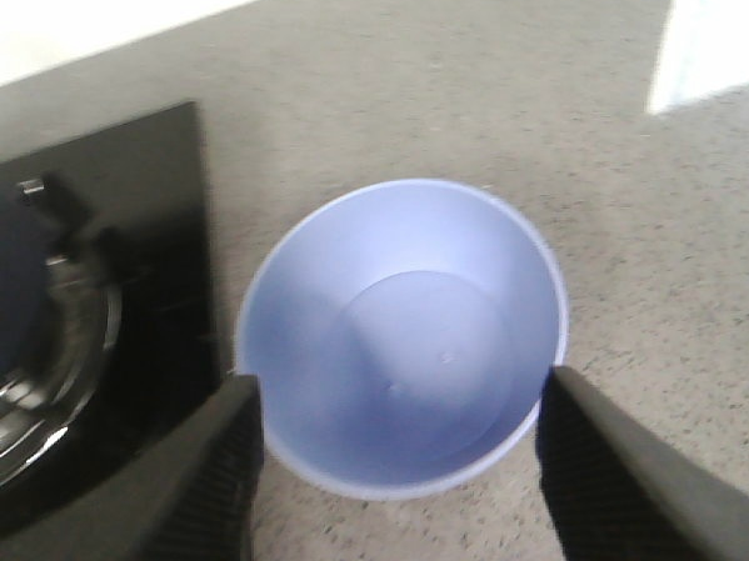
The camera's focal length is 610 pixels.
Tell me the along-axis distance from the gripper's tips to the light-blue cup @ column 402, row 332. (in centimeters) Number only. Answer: 19.8
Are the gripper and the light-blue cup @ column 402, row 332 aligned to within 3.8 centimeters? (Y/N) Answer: N
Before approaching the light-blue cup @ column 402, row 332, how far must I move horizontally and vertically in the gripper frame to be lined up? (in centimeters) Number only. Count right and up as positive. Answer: (0.1, -9.0)
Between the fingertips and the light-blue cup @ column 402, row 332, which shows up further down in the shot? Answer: the fingertips
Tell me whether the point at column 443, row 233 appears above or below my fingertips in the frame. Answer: above
